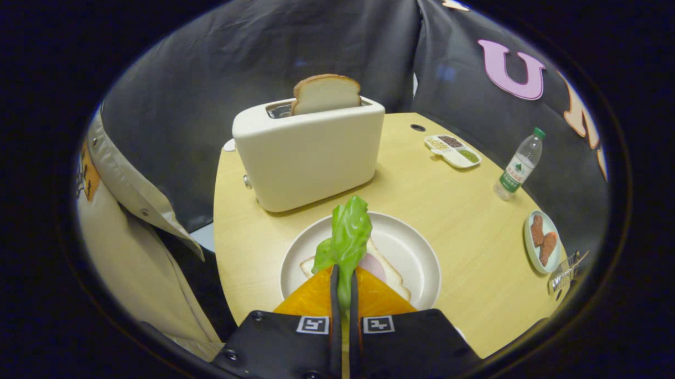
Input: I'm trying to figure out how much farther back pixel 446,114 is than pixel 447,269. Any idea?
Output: 15.8 in
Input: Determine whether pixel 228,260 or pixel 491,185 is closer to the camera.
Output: pixel 228,260
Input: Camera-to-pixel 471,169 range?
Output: 15.5 in
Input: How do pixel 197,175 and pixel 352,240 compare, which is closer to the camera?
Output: pixel 352,240
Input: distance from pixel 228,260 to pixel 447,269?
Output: 13.3 in
